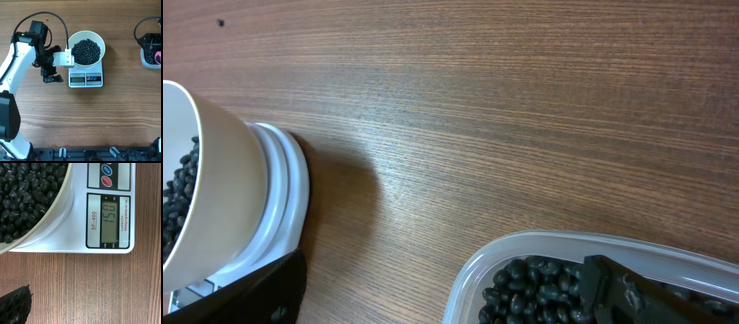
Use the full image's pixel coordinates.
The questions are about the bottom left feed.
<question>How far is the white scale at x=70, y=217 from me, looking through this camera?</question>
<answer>~17.4 centimeters</answer>
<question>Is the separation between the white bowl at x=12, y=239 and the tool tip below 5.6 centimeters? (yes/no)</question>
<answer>No</answer>
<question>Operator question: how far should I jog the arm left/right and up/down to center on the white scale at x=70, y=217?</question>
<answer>3.7 centimeters left; 2.4 centimeters up</answer>
